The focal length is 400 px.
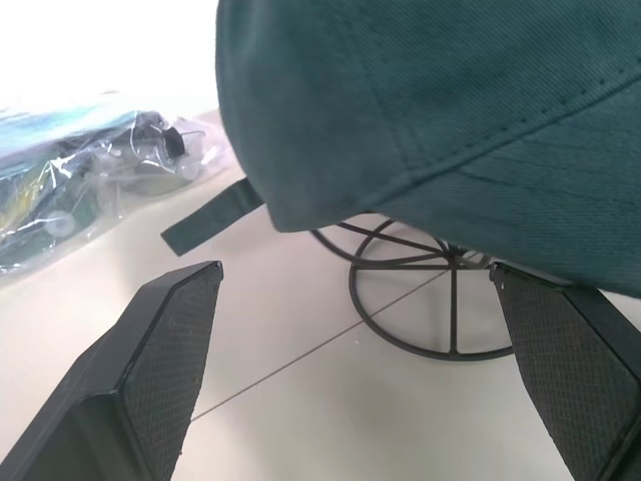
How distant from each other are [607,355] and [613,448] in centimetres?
1.4

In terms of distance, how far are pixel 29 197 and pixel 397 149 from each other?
31.9cm

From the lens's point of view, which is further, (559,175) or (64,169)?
(64,169)

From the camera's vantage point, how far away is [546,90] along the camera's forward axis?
7.2 centimetres

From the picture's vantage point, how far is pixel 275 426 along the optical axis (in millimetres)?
183

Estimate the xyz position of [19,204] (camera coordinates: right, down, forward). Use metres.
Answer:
(-0.226, -0.029, 0.296)

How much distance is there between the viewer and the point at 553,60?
0.235 feet

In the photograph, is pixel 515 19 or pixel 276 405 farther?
pixel 276 405

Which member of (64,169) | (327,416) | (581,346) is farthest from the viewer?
(64,169)

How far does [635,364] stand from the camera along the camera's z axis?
0.192 feet

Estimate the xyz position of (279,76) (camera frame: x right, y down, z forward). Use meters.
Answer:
(-0.010, -0.041, 0.096)

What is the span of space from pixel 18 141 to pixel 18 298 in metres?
0.13

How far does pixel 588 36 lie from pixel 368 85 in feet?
0.13

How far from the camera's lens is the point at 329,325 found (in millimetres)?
227

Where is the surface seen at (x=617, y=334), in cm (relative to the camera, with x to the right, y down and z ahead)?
(4.9, 1.5, 6.4)

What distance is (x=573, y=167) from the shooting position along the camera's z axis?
0.07 m

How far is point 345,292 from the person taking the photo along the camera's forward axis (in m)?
0.24

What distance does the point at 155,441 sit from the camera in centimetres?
6.5

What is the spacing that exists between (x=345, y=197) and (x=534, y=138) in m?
0.04

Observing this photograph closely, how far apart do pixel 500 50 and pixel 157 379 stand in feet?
0.28

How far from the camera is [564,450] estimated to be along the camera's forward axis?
7.2 cm

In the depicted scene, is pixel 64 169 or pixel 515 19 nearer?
pixel 515 19

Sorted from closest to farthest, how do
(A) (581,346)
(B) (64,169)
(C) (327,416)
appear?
1. (A) (581,346)
2. (C) (327,416)
3. (B) (64,169)
